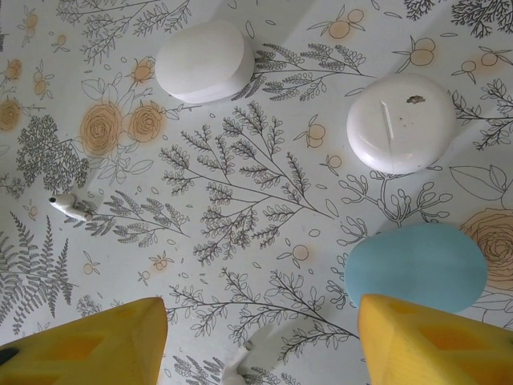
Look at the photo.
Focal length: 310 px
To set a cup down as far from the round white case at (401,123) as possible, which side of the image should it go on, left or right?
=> left
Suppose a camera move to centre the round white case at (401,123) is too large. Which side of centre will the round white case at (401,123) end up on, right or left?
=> left
